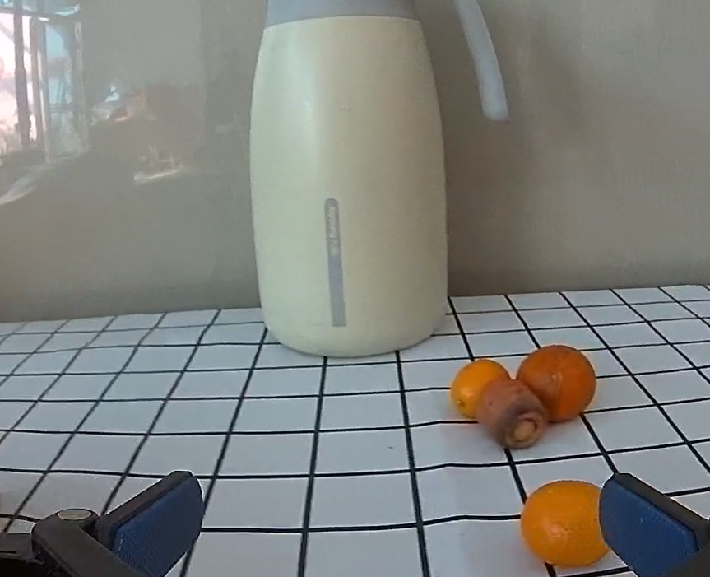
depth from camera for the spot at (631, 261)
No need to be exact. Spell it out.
twenty inches
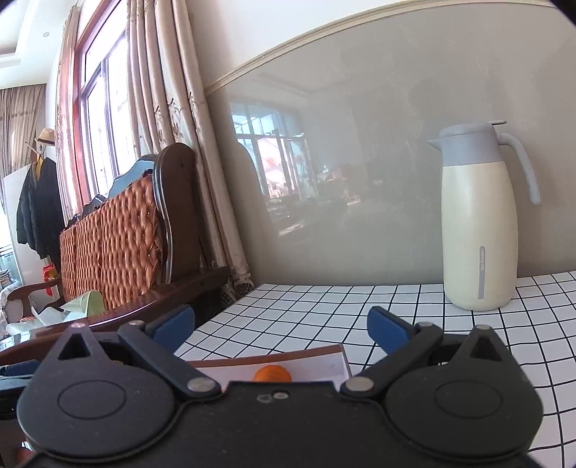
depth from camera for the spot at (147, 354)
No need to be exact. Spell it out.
three inches
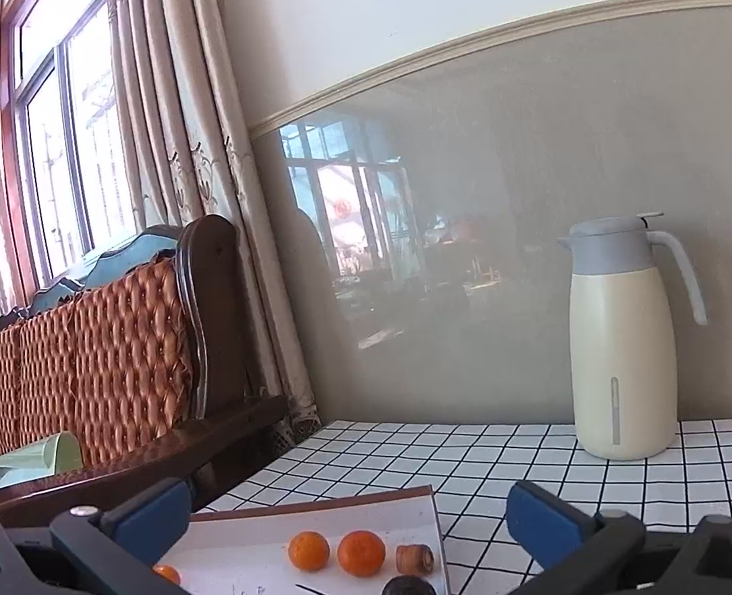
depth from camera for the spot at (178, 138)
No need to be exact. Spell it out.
thirty-five inches
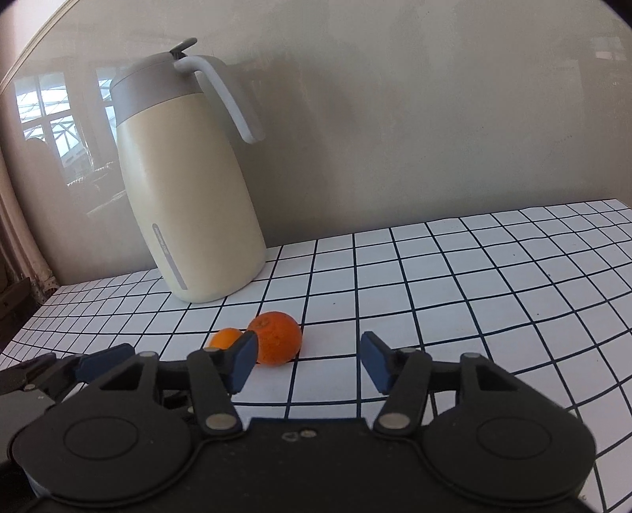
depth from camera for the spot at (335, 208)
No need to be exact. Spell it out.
fifteen inches
